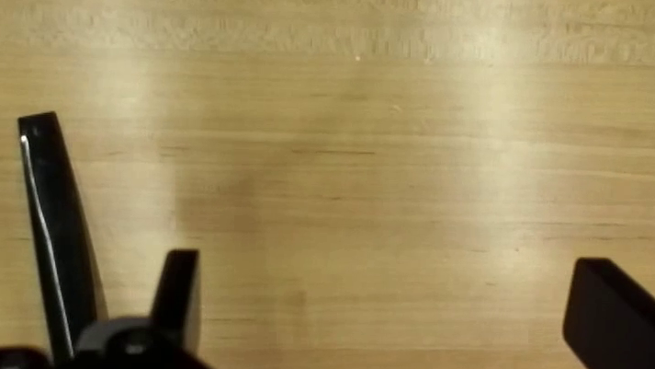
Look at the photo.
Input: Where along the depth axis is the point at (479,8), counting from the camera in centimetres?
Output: Its depth is about 30.7 cm.
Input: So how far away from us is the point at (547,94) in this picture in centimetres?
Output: The camera is 31.4 cm from the point at (547,94).
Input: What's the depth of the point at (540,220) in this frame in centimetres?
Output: 31.7 cm.
